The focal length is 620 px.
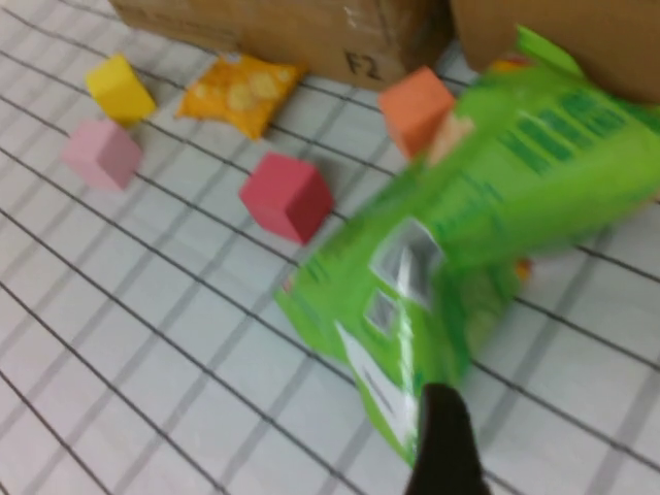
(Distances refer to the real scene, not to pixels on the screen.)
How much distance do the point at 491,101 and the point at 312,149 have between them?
0.487ft

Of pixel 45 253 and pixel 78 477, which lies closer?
pixel 78 477

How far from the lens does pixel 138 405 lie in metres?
0.350

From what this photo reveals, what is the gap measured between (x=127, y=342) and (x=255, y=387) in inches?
3.66

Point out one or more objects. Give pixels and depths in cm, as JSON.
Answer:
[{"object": "bag", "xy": [485, 196], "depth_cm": 25.1}]

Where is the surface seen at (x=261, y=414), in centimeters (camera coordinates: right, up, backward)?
(-3.4, -7.9, -32.4)

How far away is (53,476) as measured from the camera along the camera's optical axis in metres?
0.344

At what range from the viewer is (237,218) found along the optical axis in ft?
1.306

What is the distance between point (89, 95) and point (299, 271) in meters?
0.305

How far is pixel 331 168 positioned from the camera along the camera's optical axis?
396mm

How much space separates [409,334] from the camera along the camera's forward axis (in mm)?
239

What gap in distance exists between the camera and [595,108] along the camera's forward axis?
26.3 centimetres

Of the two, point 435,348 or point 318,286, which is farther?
point 318,286

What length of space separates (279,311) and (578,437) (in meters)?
0.164

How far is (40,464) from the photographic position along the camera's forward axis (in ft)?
1.149

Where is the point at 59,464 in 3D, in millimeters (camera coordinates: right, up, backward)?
(-147, -112, -346)

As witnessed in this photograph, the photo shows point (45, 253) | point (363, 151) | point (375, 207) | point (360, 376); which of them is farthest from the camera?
point (45, 253)

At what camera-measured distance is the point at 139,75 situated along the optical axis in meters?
0.509
